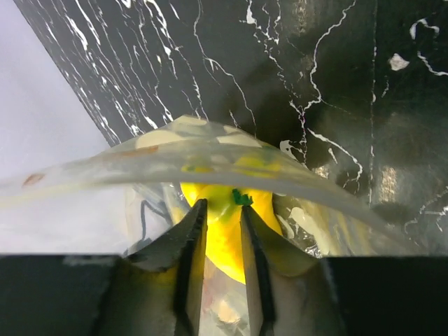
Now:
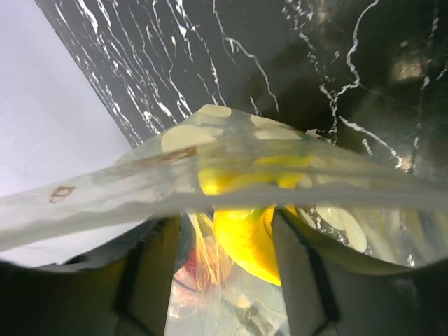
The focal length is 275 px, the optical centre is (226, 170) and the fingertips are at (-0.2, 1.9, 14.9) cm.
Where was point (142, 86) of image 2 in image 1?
[129, 101]
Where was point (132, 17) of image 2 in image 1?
[120, 37]
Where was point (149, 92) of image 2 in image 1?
[136, 107]
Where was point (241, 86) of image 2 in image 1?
[221, 101]
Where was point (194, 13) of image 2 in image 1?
[177, 35]
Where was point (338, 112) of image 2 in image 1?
[306, 124]
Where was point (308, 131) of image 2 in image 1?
[282, 142]
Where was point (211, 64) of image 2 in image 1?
[194, 81]
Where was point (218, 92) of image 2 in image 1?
[201, 107]
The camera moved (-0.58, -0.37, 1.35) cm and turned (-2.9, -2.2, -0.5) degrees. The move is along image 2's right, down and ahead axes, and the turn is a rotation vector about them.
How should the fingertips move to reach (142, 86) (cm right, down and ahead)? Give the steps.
In image 1: (129, 101)
Lens distortion: small
Without the rotation = (129, 101) rotated by (2.9, 2.2, 0.5) degrees = (140, 86)
Parallax in x = 140 - 142 = -2 px, too small to triangulate
Depth ≈ 34.2 cm
Right of the camera ≈ -10.6 cm
Down from the camera ≈ -10.6 cm
Offset = (right, down, depth) - fingertips = (-10.6, -10.6, 34.2) - (-0.2, 1.9, 14.9) = (-10.4, -12.5, 19.3) cm
Would the fingertips close on that exact spot? no
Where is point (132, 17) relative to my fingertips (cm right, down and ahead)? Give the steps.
In image 1: (120, 37)
Lens distortion: small
Without the rotation = (120, 37) rotated by (2.9, 2.2, 0.5) degrees = (131, 21)
Parallax in y = 21 - 17 = 4 px, too small to triangulate
Depth ≈ 24.7 cm
Right of the camera ≈ -8.6 cm
Down from the camera ≈ -14.0 cm
Offset = (right, down, depth) - fingertips = (-8.6, -14.0, 24.7) - (-0.2, 1.9, 14.9) = (-8.4, -15.9, 9.8) cm
Would the fingertips close on that exact spot? no
